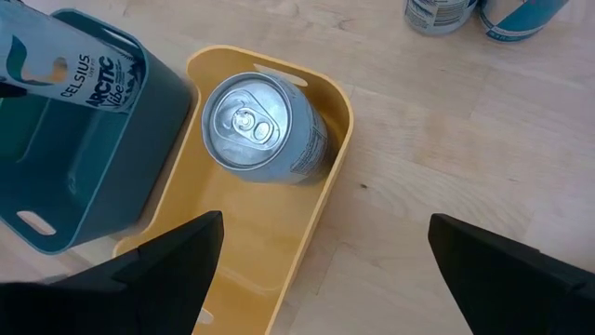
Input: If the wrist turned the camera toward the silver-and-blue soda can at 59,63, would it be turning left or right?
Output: left
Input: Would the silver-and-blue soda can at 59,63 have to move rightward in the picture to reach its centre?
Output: yes
